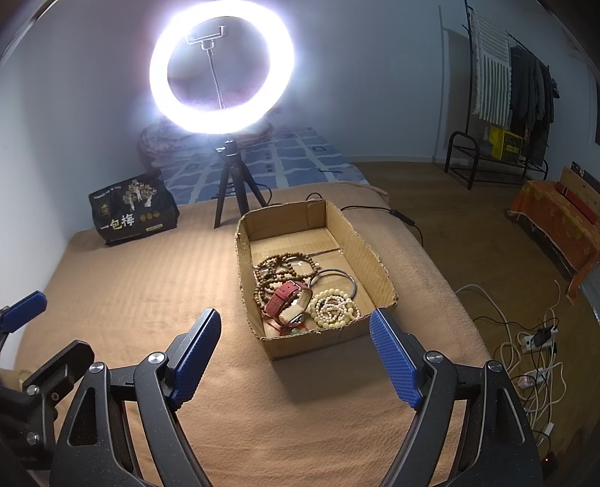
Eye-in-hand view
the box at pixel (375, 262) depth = 30.0 cm
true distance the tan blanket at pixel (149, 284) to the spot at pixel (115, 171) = 79.3 cm
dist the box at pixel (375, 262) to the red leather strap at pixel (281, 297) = 13.5 cm
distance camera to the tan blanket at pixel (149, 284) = 37.0 cm
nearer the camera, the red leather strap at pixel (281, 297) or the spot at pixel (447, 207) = the red leather strap at pixel (281, 297)
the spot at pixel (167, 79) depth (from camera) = 28.1 cm
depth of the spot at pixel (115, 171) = 76.7 cm
